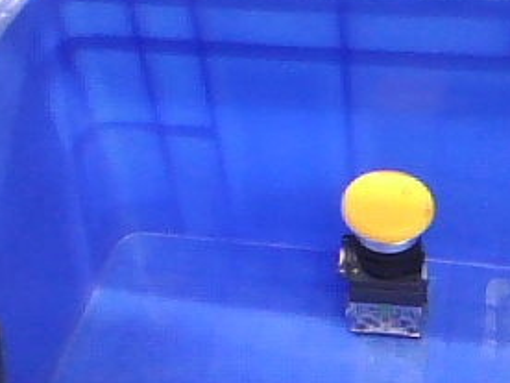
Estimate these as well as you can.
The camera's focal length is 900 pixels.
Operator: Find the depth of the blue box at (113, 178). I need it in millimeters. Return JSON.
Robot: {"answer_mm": 438}
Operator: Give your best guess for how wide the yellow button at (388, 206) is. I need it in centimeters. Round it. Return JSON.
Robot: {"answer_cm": 4}
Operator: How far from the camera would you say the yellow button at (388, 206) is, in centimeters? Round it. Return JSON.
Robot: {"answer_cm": 36}
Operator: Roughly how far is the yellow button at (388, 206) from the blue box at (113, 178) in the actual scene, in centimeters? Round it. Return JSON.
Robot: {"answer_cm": 14}
